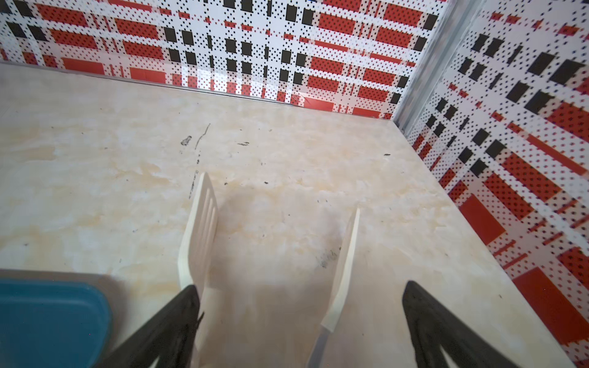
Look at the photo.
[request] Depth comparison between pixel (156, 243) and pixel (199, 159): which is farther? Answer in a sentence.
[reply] Pixel (199, 159) is further.
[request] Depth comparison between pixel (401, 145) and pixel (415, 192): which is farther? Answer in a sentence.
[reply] Pixel (401, 145) is further.
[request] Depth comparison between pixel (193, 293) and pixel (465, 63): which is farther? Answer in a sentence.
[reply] Pixel (465, 63) is further.
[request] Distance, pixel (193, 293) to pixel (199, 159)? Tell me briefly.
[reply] Around 200 mm, point to point.
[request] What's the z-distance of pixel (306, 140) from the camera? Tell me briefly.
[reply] 333 mm.
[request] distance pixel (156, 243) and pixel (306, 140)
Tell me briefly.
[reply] Approximately 234 mm.
